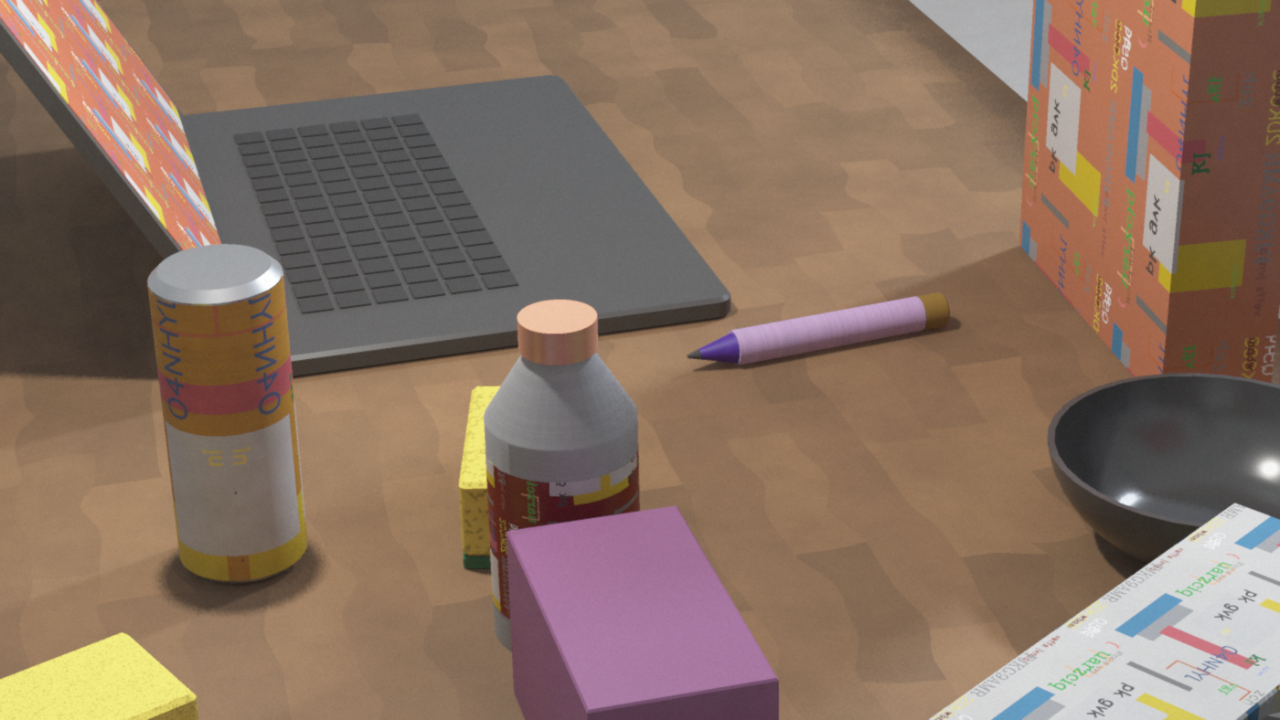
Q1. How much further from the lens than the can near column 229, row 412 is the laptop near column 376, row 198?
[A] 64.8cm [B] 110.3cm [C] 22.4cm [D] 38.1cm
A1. [D]

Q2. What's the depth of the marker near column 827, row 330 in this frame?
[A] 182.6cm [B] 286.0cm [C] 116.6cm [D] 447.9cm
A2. [C]

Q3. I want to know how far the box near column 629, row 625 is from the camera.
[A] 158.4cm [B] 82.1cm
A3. [B]

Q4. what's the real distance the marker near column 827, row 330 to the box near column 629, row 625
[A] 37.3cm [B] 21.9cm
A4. [A]

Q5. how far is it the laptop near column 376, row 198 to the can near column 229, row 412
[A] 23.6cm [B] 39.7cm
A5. [B]

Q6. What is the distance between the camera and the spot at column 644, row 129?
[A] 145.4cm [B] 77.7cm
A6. [A]

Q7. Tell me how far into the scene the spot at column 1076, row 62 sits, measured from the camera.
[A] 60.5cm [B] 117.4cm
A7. [B]

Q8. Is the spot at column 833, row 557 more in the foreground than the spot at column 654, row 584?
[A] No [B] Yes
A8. [A]

